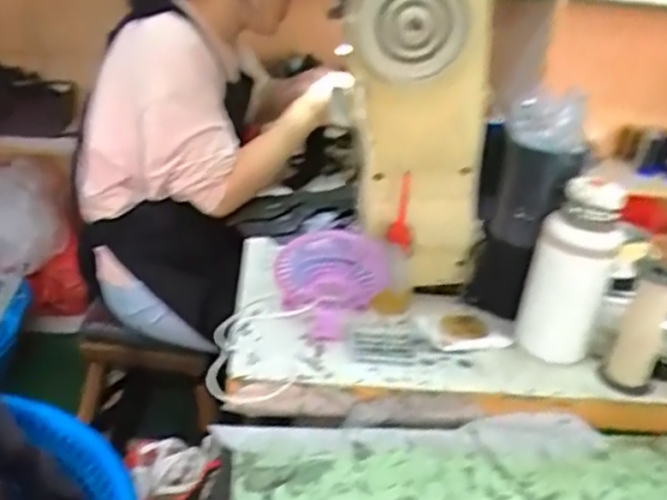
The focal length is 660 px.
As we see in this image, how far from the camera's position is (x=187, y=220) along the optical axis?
113.2cm

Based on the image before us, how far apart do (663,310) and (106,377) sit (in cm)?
119.6

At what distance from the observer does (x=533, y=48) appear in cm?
191.0

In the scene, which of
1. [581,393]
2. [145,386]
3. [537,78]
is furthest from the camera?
[537,78]

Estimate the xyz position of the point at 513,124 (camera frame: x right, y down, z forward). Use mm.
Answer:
(229, -160, 858)

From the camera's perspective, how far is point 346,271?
2.428 ft

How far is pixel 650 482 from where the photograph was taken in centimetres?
67.7

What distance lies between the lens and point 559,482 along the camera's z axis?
2.148ft

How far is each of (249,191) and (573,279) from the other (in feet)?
1.81

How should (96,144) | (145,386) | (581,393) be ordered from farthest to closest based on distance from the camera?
(145,386) > (96,144) > (581,393)

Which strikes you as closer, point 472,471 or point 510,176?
point 472,471

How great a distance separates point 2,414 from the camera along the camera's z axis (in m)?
0.87

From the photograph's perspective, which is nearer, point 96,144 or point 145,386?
point 96,144

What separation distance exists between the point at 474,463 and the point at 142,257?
749 millimetres

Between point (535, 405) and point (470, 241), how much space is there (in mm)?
234

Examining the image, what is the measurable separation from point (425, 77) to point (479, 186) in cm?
18.9

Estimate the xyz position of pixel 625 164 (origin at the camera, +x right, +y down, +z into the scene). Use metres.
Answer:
(1.003, -0.293, 2.327)

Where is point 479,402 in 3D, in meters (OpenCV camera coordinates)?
(0.158, 0.166, 0.730)

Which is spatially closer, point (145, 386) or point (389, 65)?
point (389, 65)

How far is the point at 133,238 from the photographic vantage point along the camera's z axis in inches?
46.45

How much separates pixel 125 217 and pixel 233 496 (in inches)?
27.25

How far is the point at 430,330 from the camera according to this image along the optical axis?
814 millimetres

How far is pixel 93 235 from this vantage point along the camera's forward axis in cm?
119.9
